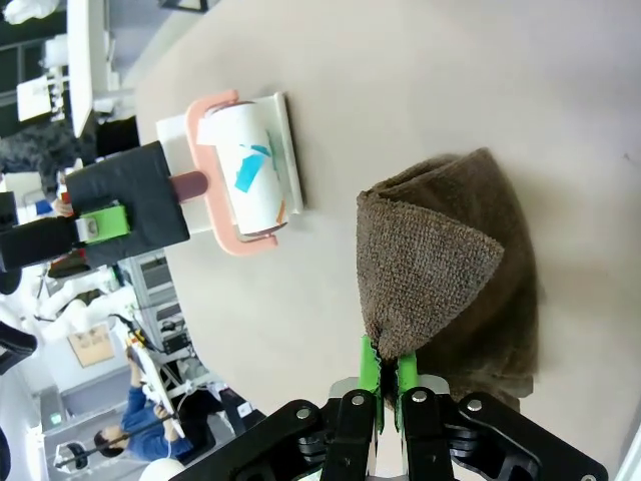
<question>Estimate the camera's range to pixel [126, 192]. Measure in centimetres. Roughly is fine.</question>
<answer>Around 24 centimetres</answer>
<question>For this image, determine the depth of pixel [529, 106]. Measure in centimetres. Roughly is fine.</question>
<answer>Around 16 centimetres</answer>
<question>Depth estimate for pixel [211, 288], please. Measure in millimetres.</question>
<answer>Around 547 millimetres</answer>
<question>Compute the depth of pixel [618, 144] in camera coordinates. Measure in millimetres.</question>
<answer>Around 128 millimetres</answer>
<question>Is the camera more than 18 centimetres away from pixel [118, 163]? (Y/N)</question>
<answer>Y</answer>
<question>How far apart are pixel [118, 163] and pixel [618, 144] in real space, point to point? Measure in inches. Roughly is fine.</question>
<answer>Around 12 inches</answer>
